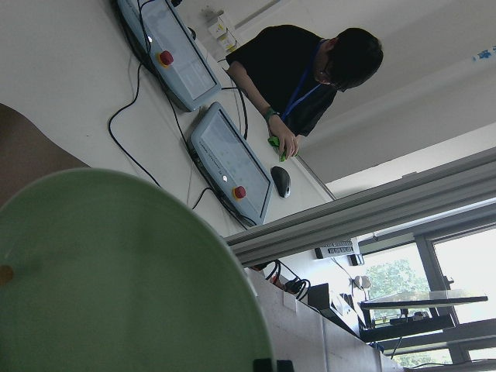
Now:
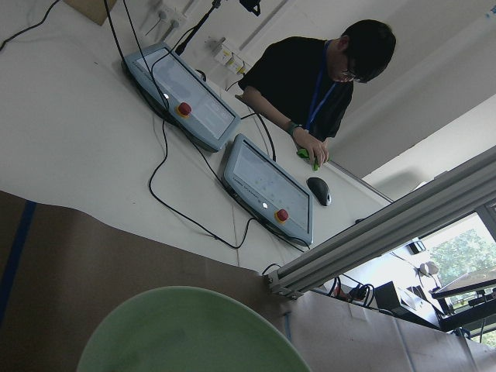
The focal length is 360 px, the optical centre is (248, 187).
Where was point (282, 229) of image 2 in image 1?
[236, 206]
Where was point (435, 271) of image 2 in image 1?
[367, 286]
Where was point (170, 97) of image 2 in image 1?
[154, 41]
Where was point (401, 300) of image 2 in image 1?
[331, 302]
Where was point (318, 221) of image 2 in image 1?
[273, 209]
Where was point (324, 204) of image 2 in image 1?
[282, 195]
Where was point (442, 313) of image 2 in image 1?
[364, 325]
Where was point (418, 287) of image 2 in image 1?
[349, 295]
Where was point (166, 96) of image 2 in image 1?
[150, 39]
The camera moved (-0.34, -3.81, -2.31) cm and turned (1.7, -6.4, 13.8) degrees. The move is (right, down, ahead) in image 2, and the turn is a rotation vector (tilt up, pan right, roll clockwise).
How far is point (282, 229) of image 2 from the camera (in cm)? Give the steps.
Match in image 1: (236, 206)
Lens distortion: small
With the camera's turn undone = (236, 206) rotated by (-1.7, 6.4, -13.8) degrees = (282, 214)
Parallax in y = 214 - 229 = -15 px
Pixels from centre = 214 - 187 = 27 px
Depth = (focal length × move down - pixels from centre × move ahead) / parallax = (360 × (-3.81) - 27 × (-2.31)) / (-15) = (-1371.6 - (-62.37)) / (-15) = -1309.23 / (-15) = 87.3 cm
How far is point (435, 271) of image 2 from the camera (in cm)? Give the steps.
Match in image 1: (367, 286)
Lens distortion: small
With the camera's turn undone = (367, 286) rotated by (-1.7, 6.4, -13.8) degrees = (437, 264)
Parallax in y = 264 - 271 = -7 px, too small to triangulate
Depth ≈ 152.2 cm
